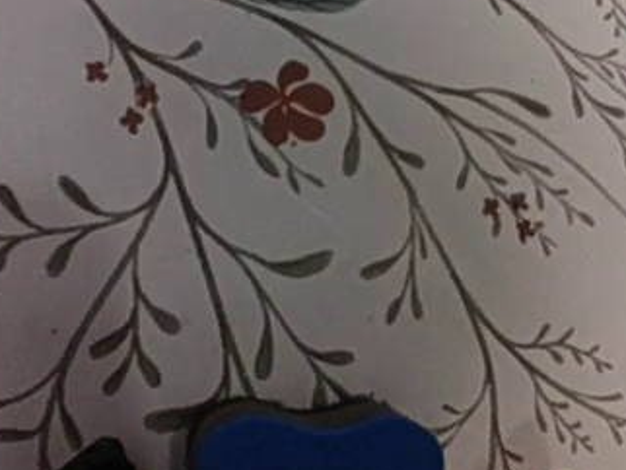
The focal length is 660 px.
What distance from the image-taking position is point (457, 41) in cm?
12.5

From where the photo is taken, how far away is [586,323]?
0.128 meters

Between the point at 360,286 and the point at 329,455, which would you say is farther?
the point at 360,286

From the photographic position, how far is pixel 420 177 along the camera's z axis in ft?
0.399

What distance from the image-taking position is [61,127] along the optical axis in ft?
0.353

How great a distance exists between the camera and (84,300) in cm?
10.7

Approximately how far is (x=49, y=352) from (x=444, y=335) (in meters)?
0.070

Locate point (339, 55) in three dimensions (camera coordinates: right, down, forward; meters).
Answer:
(0.005, -0.033, 0.119)

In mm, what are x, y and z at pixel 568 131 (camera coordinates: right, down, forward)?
(53, -21, 129)

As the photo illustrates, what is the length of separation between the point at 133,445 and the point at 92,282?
0.028 meters

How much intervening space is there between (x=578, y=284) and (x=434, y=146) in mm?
42

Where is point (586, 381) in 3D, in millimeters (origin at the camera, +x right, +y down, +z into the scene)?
(56, 32, 128)

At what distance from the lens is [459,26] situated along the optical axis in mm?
125

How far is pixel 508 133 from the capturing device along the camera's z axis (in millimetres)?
126

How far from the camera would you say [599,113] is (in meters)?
0.131

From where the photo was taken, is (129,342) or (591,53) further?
(591,53)

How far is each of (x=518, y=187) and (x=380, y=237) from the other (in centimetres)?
3.1

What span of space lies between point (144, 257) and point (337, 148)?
0.039 metres

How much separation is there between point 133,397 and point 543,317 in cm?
7.9

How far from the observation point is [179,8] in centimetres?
11.3

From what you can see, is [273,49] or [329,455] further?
[273,49]
